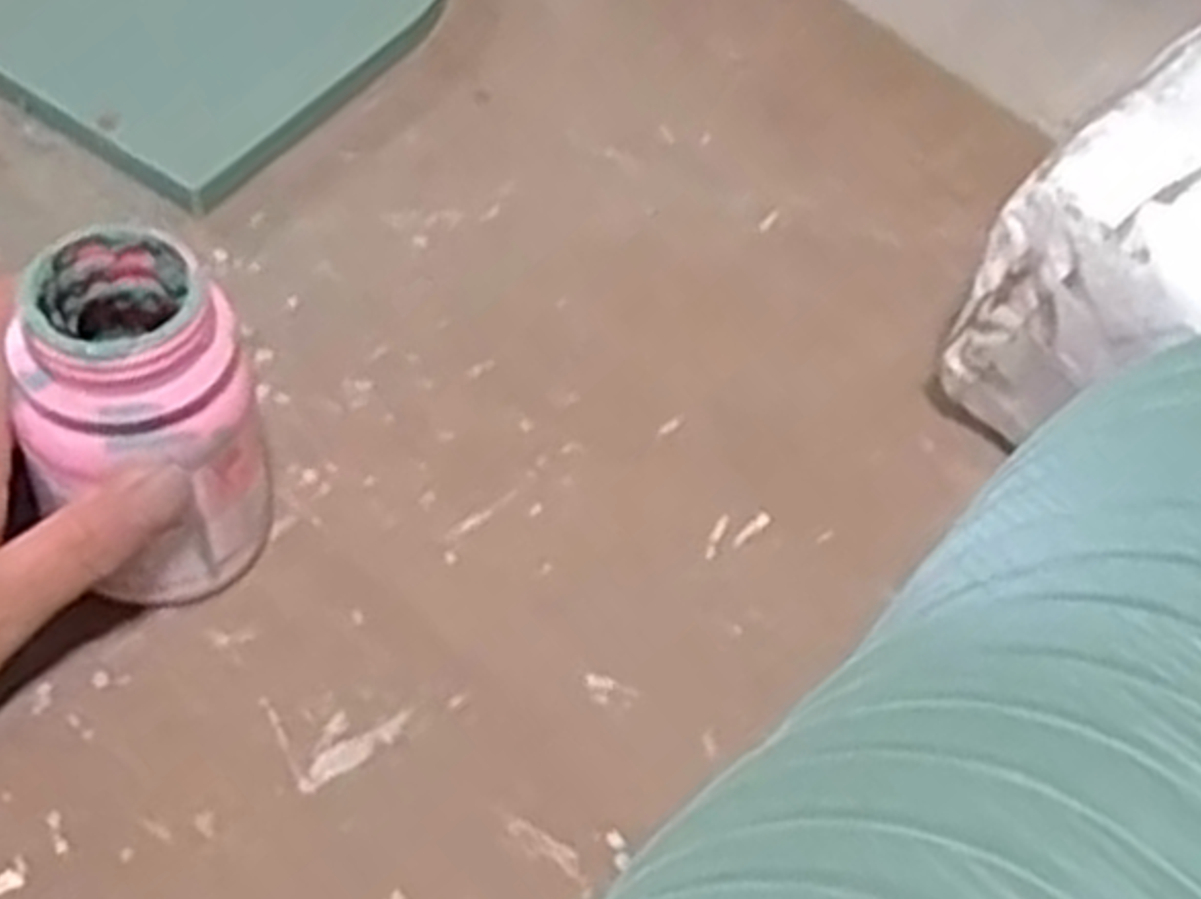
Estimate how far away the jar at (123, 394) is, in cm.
39.5
